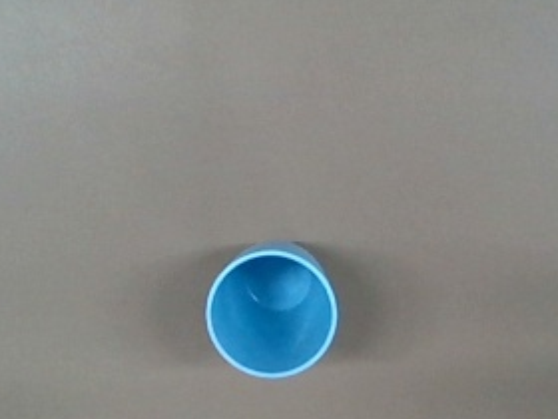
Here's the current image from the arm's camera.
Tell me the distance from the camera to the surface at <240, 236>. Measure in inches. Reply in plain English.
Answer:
The depth is 22.1 inches.
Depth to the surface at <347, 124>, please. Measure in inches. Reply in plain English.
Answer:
It's about 21.6 inches away.
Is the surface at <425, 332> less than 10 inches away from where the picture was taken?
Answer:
no
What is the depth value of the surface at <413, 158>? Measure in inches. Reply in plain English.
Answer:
Approximately 21.6 inches.
